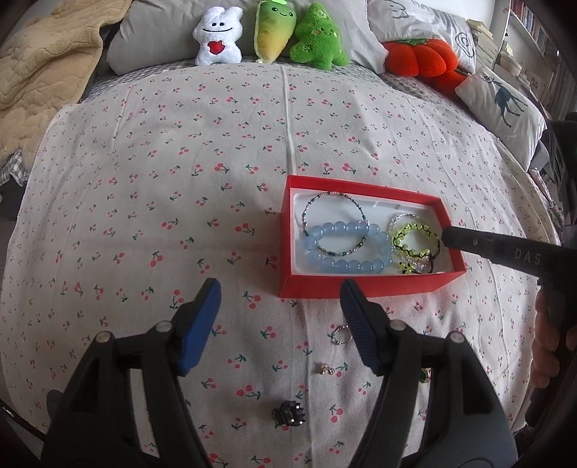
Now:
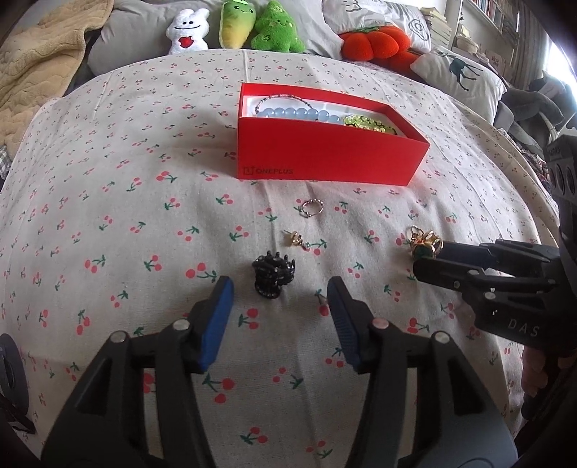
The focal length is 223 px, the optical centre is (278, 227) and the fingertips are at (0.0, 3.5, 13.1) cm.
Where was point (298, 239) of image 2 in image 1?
[326, 368]
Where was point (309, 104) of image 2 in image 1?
[359, 206]
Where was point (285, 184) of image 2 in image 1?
[323, 307]
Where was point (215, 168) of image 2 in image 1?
[256, 283]
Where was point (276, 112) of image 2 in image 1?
[325, 230]
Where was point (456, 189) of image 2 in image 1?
[476, 288]
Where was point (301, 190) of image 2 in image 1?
[336, 314]
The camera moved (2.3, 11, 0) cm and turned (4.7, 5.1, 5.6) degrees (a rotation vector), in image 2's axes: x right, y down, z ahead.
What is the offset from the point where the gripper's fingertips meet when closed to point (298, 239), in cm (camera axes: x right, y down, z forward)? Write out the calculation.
Match in image 1: (326, 368)
Lens distortion: too large to triangulate
Estimated depth ≈ 13.7 cm
Right of the camera = (x − centre x) × depth / focal length = (298 − 278) × 13.7 / 223 = 1.2 cm
Down from the camera = (y − centre y) × depth / focal length = (239 − 227) × 13.7 / 223 = 0.7 cm
From the fingertips = (right, down, depth) − fingertips = (1.2, 0.7, 13.7) − (0.0, 3.5, 13.1) = (1.2, -2.8, 0.6) cm
If I closed now, would that point be between the fingertips? no
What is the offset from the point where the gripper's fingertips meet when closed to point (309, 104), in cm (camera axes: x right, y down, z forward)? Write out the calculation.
Match in image 1: (359, 206)
Lens distortion: too large to triangulate
Estimated depth ≈ 18.8 cm
Right of the camera ≈ 3.0 cm
Down from the camera ≈ -11.7 cm
From the fingertips = (right, down, depth) − fingertips = (3.0, -11.7, 18.8) − (0.0, 3.5, 13.1) = (3.0, -15.2, 5.7) cm
If I closed now, would that point be between the fingertips? no
